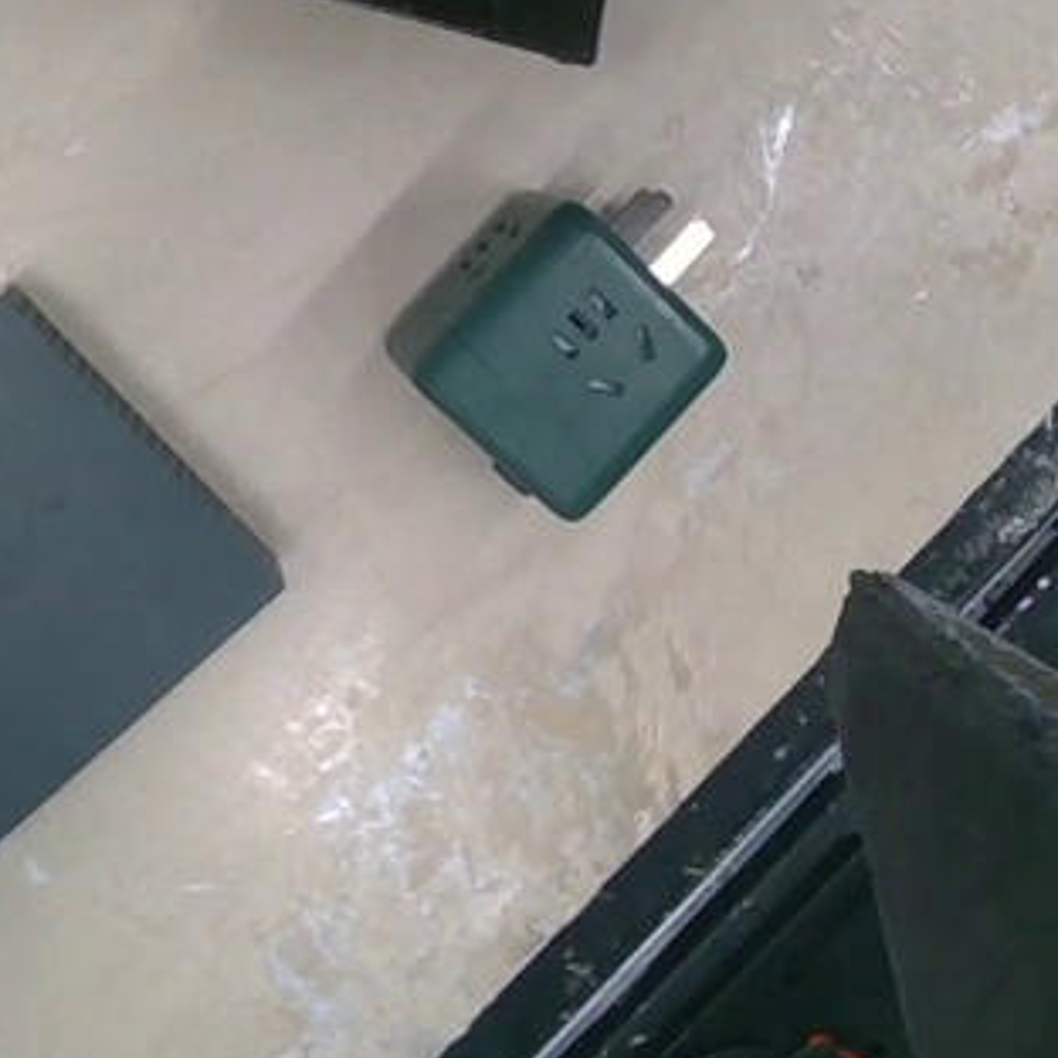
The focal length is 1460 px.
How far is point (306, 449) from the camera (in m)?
0.388
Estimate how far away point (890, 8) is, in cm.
39.9
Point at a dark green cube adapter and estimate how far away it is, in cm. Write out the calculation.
Pixel: (547, 344)
Edges: (477, 234), (677, 418)
Size in the image = sqrt((677 - 477)^2 + (418 - 234)^2) = 272 px
Real size: about 6.6 cm
Distance from the camera = focal length * real size / size in the image = 1460 * 6.6 / 272 = 35.4 cm
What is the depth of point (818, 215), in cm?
40.5
